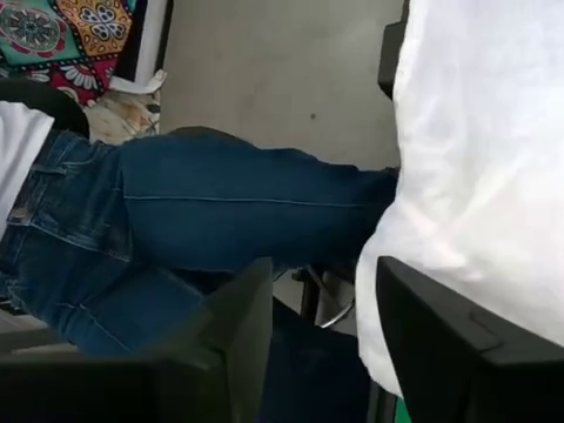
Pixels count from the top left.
Q1. I'm trying to figure out if pixel <127, 74> or pixel <242, 369> is closer to the camera. Which?
A1. Pixel <242, 369>.

Q2. What distance separates pixel <0, 51> from the camera? Measure in m.
A2. 1.47m.

Q3. is pixel <131, 123> more distant from the lens than pixel <291, 58>
A3. Yes.

Q4. Depth estimate for pixel <95, 51>, please. Measure in m.
A4. 1.69m.

Q5. Camera distance of pixel <216, 89>? Measure in m.
A5. 1.64m.

